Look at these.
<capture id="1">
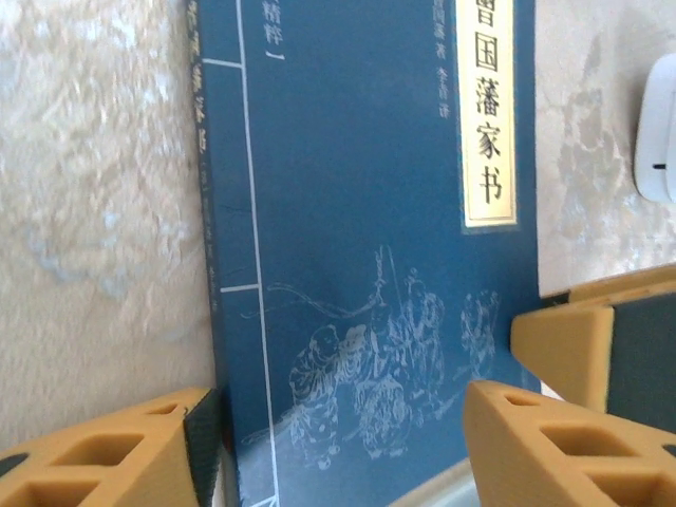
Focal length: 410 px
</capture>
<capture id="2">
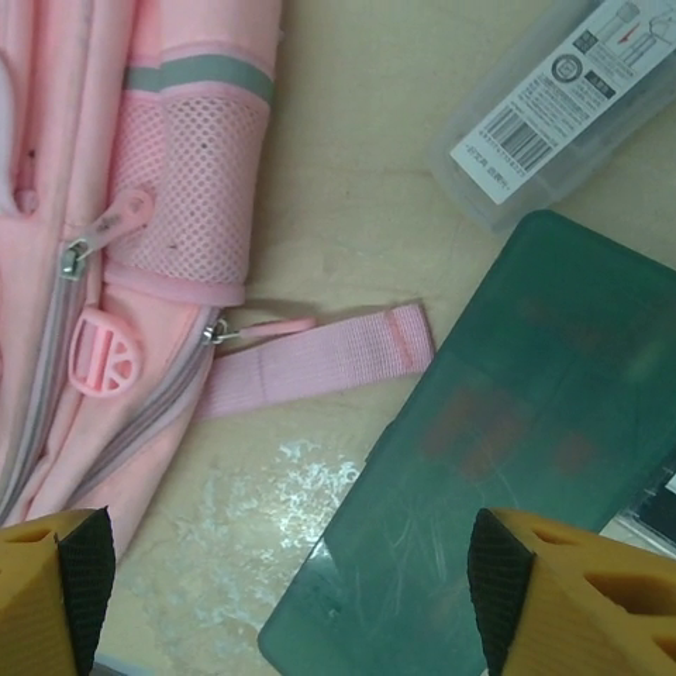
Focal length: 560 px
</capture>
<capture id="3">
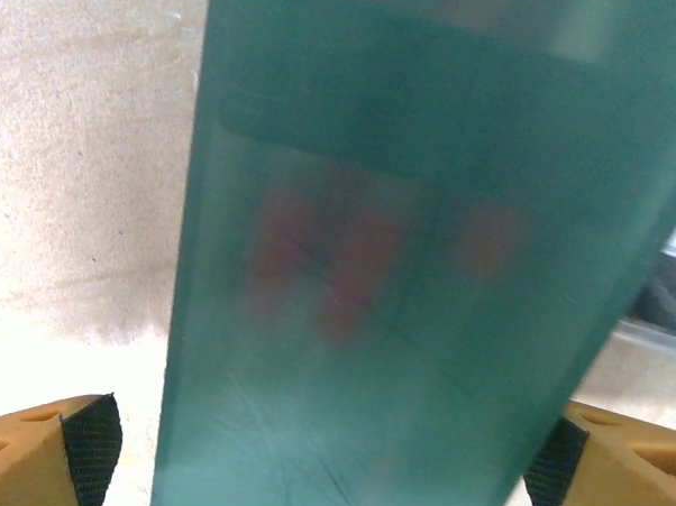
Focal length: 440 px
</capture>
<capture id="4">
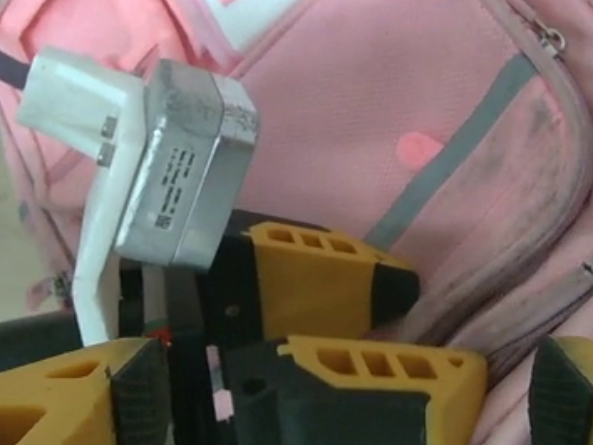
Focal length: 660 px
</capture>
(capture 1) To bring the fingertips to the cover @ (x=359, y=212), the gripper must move 0.006 m right, 0.032 m up and 0.036 m forward.
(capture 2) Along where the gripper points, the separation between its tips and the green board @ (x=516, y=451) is 0.074 m.
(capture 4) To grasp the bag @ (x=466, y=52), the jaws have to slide right.
